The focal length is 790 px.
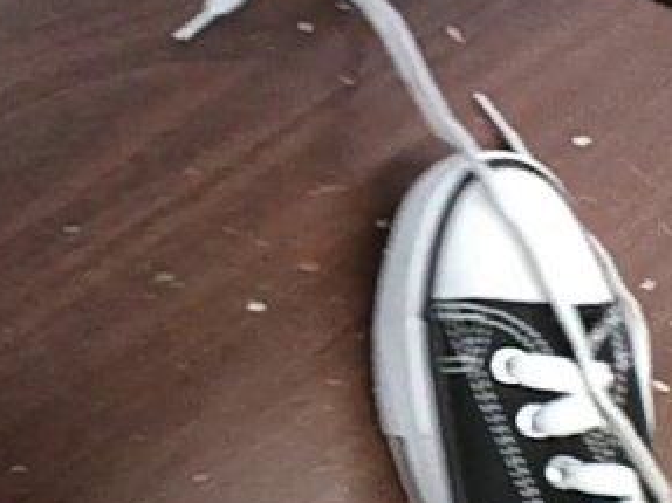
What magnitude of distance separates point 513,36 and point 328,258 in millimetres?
146

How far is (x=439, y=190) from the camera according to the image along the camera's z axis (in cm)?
23.1

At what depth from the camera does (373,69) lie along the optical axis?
0.283 metres

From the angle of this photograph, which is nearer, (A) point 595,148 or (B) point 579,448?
(B) point 579,448

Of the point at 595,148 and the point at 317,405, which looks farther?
the point at 595,148

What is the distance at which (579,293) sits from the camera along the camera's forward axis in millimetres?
235

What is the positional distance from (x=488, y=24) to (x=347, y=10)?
2.64 inches

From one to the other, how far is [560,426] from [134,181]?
14.0 centimetres

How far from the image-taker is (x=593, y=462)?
203mm

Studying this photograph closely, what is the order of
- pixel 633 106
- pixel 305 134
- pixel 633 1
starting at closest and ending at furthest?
pixel 305 134, pixel 633 106, pixel 633 1

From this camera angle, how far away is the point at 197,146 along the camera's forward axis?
24.1 cm

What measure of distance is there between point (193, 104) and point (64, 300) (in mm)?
78

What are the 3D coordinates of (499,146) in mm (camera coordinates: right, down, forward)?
(63, -39, 294)

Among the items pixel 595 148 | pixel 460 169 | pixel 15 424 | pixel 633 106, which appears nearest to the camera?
pixel 15 424

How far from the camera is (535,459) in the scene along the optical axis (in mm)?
206

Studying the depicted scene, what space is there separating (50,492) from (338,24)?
0.192 m

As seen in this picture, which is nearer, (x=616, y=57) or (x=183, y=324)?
(x=183, y=324)

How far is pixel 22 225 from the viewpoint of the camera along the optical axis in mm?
208

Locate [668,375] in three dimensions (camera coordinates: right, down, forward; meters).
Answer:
(0.130, 0.048, 0.289)

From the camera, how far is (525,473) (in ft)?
0.673

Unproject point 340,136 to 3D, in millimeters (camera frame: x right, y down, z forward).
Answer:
(2, -39, 265)

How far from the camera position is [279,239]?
240mm

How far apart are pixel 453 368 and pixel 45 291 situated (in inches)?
4.44
